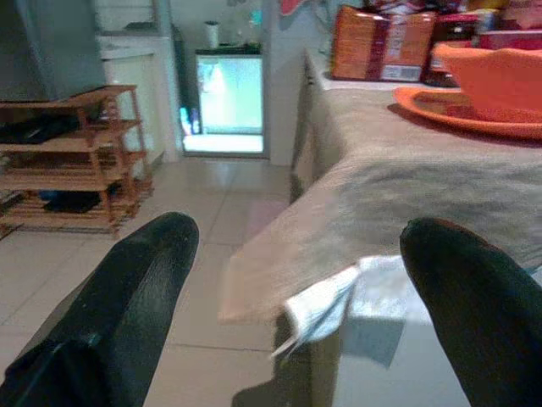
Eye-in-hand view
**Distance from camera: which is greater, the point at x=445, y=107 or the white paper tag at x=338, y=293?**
point at x=445, y=107

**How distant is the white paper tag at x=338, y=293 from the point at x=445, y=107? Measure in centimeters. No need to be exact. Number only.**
25

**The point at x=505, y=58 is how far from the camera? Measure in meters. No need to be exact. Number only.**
0.26

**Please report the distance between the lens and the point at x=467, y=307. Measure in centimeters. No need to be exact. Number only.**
7

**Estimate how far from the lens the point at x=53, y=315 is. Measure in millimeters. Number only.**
71

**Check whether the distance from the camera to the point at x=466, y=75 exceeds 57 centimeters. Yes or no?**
No.

